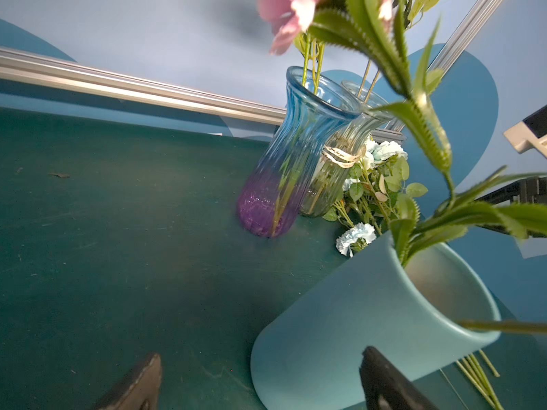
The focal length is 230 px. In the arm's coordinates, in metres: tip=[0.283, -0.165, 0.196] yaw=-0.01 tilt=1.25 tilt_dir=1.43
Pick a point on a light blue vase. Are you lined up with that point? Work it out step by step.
Light blue vase: pixel (387, 308)
Going straight down, the gripper lands at: (196, 408)
Error right in the picture: about 0.067 m
Error up in the picture: about 0.022 m
Picture right, in the arm's axes = (cos(yaw), sin(yaw)) = (cos(-0.01), sin(-0.01)) = (1.000, -0.010)
Picture up, in the arm's axes = (-sin(yaw), cos(yaw)) = (0.010, 1.000)
Move = error right * picture right + error up * picture up = 0.067 * (1.000, -0.010) + 0.022 * (0.010, 1.000) = (0.067, 0.021) m
Goal = tip + move = (0.283, -0.165) + (0.067, 0.021) = (0.350, -0.144) m
Distance to move = sqrt(0.067^2 + 0.021^2) = 0.070 m
Lined up (within 0.02 m)? 0.070 >= 0.02, so no
